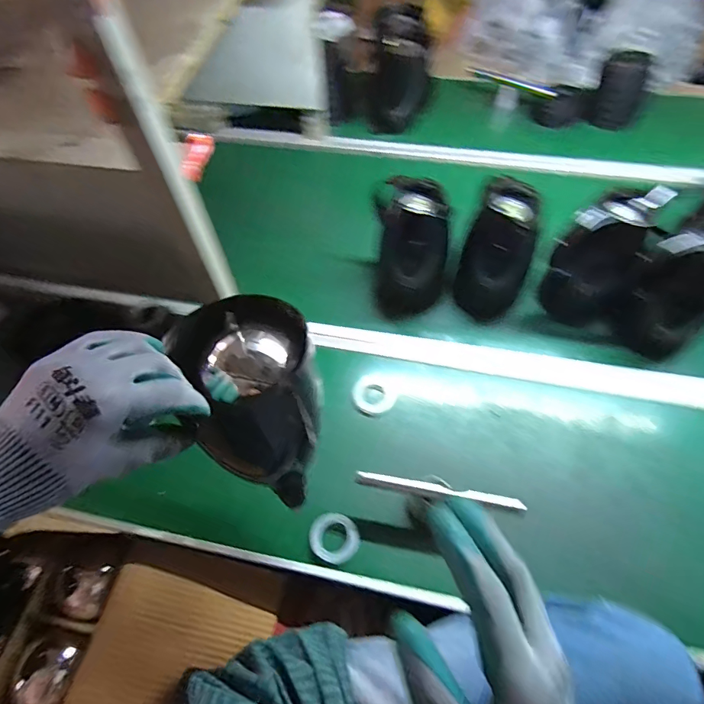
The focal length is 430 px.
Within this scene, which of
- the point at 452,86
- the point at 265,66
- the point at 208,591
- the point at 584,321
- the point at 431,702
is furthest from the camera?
the point at 452,86

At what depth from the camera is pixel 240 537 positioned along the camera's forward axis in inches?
24.37

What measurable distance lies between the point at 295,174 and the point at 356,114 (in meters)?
0.31

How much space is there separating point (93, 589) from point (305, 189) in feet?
2.74

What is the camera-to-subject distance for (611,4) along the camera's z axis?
59.22 inches

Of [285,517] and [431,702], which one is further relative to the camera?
[285,517]

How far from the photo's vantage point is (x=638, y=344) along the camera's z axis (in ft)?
2.36

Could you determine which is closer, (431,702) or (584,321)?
(431,702)

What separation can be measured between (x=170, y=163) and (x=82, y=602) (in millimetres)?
597

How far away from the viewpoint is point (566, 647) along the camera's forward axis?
39.9cm

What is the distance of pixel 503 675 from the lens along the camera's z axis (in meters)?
0.22

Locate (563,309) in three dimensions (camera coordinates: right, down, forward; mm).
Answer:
(371, -74, 751)

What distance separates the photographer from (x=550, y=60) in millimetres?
1598

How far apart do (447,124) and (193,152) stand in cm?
79.0

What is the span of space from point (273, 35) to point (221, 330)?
0.72 metres

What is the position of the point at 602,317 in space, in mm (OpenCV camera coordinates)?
(426, -59, 729)

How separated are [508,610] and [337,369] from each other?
479mm

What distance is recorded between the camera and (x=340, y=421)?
25.31 inches

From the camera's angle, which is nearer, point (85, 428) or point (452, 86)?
point (85, 428)

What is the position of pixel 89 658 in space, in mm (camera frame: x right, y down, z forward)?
(-321, 375, 525)

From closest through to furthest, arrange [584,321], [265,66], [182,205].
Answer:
[182,205]
[584,321]
[265,66]

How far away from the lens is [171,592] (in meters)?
0.59

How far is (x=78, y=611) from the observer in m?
0.59
